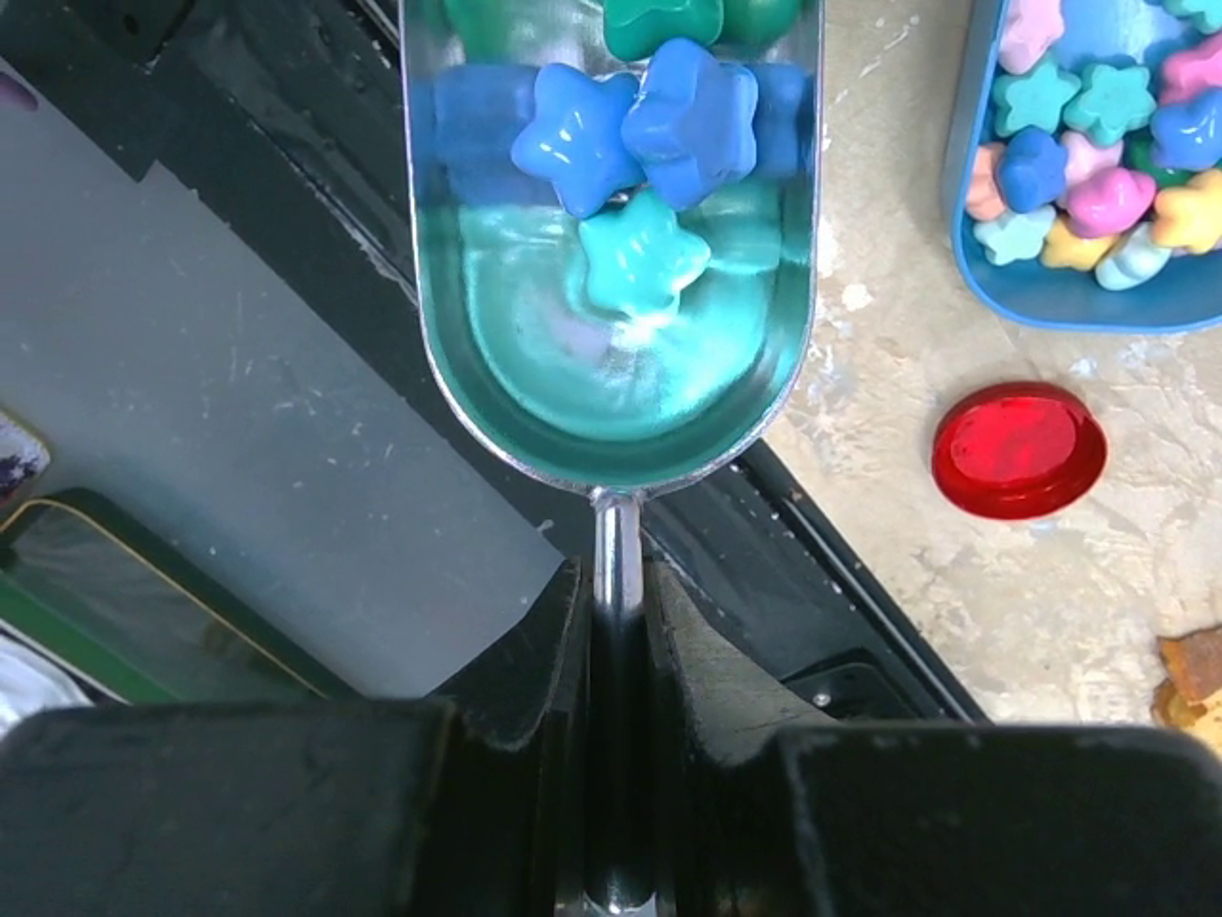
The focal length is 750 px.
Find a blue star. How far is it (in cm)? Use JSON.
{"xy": [690, 134], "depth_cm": 10.5}
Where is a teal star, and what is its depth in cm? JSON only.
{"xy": [646, 258], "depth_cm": 11.2}
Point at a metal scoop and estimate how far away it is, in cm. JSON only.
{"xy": [617, 409], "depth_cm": 11.6}
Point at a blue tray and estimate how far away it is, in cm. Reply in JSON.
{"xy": [1020, 295], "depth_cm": 24.5}
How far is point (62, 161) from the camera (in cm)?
31.5
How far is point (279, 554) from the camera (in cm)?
45.5
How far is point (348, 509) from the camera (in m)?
0.415
